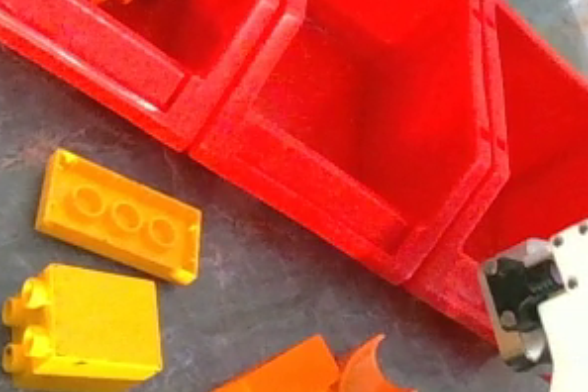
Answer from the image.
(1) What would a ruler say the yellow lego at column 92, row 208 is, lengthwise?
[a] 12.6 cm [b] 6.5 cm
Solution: [b] 6.5 cm
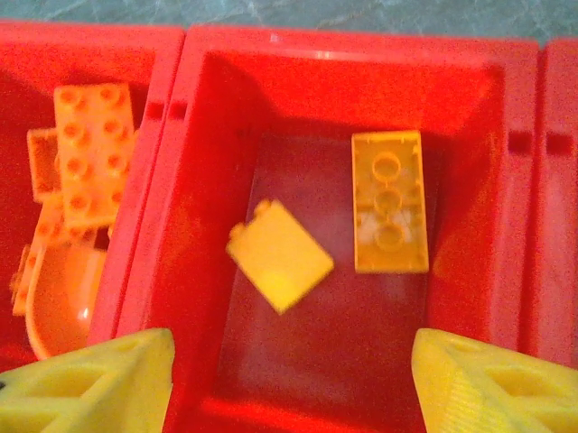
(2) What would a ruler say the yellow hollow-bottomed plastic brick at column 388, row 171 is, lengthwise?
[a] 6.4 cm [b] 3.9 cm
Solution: [a] 6.4 cm
